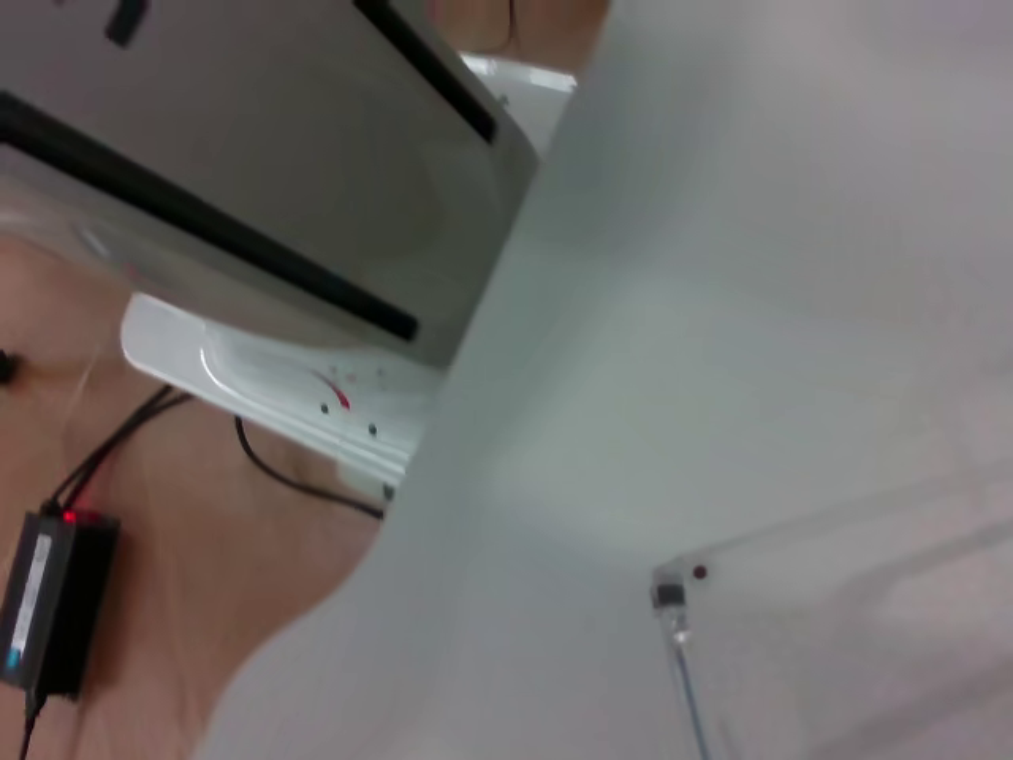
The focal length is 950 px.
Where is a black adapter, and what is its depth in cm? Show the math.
Location: (48, 610)
Opposite edges: (29, 694), (74, 511)
Size in the image = sqrt((74 - 29)**2 + (694 - 511)**2) = 188 px
Physical size ~ 21.0 cm
Depth = focal length * physical size / size in the image = 950 * 21.0 / 188 = 106.1 cm
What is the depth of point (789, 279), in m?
0.234
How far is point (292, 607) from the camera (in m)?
1.068
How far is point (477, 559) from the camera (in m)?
0.248
